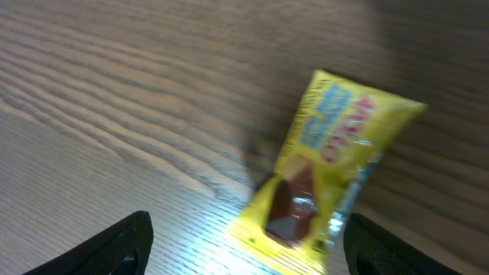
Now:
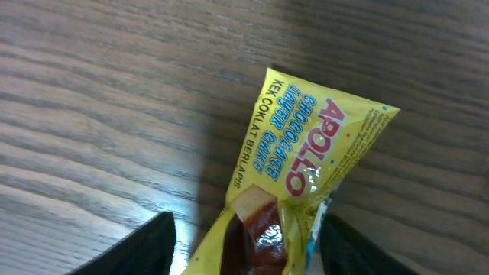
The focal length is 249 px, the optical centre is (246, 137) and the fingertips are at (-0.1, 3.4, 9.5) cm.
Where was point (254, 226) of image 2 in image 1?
[294, 184]
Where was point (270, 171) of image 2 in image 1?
[311, 144]
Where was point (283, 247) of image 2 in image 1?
[314, 202]
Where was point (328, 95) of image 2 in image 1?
[362, 91]
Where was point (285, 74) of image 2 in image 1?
[331, 74]
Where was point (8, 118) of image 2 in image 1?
[133, 98]
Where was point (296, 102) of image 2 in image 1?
[336, 95]
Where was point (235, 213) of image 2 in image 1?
[281, 174]
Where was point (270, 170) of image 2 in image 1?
[311, 143]
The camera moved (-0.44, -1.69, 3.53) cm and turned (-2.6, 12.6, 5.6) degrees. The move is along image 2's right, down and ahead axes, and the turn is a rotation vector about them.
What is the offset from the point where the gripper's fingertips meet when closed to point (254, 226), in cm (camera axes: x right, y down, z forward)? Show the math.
Same point in image 1: (294, 184)
Lens distortion: small
Corrected for the turn = (294, 184) rotated by (2.6, -12.6, -5.6) degrees = (242, 169)
Disparity in y = 169 - 226 = -57 px
Pixels from centre = 169 - 137 = 32 px
Depth = (focal length * move down - pixels from centre * move ahead) / disparity = (249 * (-1.69) - 32 * 3.53) / (-57) = (-420.81 - 112.96) / (-57) = -533.77 / (-57) = 9.4 cm
Right of the camera = (x - centre x) * depth / focal length = (254 - 246) * 9.4 / 249 = 0.3 cm
Down from the camera = (y - centre y) * depth / focal length = (226 - 137) * 9.4 / 249 = 3.4 cm
From the fingertips = (right, down, depth) - fingertips = (0.3, 3.4, 9.4) - (-0.1, 3.4, 9.5) = (0.4, 0.0, -0.1) cm
Would the fingertips close on that exact spot? yes
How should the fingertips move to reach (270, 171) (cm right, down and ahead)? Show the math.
Same point in image 1: (311, 144)
Lens distortion: small
Corrected for the turn = (311, 144) rotated by (2.6, -12.6, -5.6) degrees = (255, 129)
Disparity in y = 129 - 171 = -42 px
Pixels from centre = 129 - 137 = -8 px
Depth = (focal length * move down - pixels from centre * move ahead) / disparity = (249 * (-1.69) - (-8) * 3.53) / (-42) = (-420.81 - (-28.24)) / (-42) = -392.57 / (-42) = 9.3 cm
Right of the camera = (x - centre x) * depth / focal length = (270 - 246) * 9.3 / 249 = 0.9 cm
Down from the camera = (y - centre y) * depth / focal length = (171 - 137) * 9.3 / 249 = 1.3 cm
From the fingertips = (right, down, depth) - fingertips = (0.9, 1.3, 9.3) - (-0.1, 3.4, 9.5) = (1.0, -2.1, -0.2) cm
Would the fingertips close on that exact spot? no
